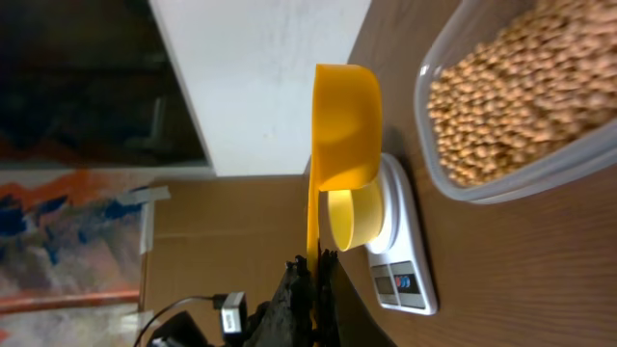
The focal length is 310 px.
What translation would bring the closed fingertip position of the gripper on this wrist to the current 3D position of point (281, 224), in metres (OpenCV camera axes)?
(-0.091, 0.169, 1.123)

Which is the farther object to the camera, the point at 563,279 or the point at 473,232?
the point at 473,232

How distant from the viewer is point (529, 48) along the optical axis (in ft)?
0.579

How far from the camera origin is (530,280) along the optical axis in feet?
0.772

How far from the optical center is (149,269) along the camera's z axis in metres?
1.105

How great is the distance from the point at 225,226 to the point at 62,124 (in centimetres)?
65.4

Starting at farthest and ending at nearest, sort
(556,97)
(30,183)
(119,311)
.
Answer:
(30,183) > (119,311) > (556,97)

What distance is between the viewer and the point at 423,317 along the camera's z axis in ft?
1.277

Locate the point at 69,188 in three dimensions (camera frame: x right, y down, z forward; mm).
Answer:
(-887, 63, 1167)

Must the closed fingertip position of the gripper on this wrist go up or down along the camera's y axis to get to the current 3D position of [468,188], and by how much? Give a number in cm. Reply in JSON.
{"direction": "up", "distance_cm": 2.4}

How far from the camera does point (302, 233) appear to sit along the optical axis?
47.76 inches

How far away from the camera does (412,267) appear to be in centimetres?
37.3

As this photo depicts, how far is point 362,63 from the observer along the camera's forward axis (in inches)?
22.70

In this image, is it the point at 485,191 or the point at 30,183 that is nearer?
the point at 485,191

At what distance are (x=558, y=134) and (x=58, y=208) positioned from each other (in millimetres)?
1436

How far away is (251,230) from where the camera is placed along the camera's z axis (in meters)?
1.194

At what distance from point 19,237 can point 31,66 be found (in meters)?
0.629

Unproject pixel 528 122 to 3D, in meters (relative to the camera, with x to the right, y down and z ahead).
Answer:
(0.125, -0.027, 0.174)

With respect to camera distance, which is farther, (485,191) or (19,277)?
(19,277)

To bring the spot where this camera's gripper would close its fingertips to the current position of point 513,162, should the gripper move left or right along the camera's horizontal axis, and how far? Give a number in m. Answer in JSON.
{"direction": "right", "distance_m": 0.119}

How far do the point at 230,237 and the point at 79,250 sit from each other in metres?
0.529

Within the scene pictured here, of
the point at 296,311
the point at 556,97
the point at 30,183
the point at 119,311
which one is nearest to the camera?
the point at 296,311

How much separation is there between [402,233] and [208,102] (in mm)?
594

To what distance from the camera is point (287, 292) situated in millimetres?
77

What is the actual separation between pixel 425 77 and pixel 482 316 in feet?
0.736

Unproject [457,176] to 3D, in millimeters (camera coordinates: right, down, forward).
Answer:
(104, 4, 213)

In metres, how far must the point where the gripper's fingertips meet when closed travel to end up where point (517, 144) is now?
0.155
